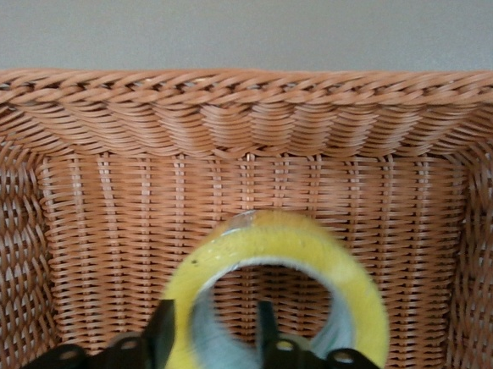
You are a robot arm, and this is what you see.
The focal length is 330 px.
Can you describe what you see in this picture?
A roll of yellow tape is in front of the tips of two black gripper fingers or just behind them, with a brown woven wicker basket filling most of the view and a plain grey surface beyond it.

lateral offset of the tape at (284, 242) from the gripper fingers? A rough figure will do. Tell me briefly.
Just about 33 mm to the right.

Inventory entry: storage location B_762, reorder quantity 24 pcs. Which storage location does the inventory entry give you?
The storage location is B_762.

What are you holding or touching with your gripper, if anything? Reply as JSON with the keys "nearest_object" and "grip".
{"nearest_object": "roll of yellow tape", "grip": "unclear"}

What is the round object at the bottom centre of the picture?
It is a roll of yellow tape.

